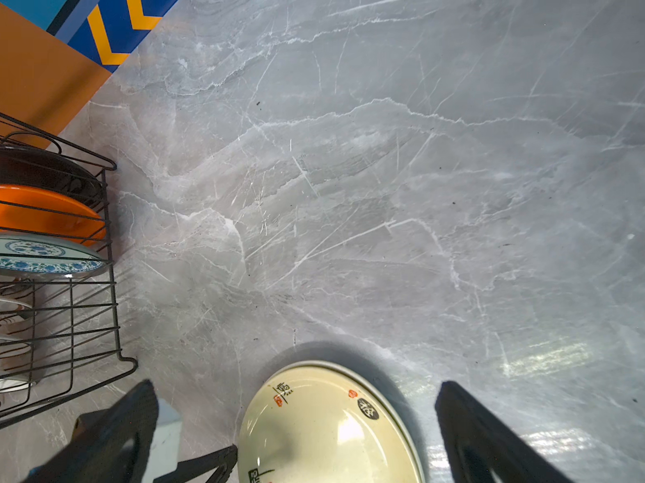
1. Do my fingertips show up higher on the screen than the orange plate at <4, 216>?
No.
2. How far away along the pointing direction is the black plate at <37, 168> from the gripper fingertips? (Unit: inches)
10.3 inches.
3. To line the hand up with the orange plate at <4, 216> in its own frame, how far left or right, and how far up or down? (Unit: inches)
Left 12.8 inches, down 1.2 inches.
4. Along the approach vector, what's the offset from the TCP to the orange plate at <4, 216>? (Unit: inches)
8.9 inches.
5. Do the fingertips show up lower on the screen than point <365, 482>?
No.
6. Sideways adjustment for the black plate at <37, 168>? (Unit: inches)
Left 11.9 inches.
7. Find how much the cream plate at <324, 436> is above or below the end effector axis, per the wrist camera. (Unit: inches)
Down 6.3 inches.
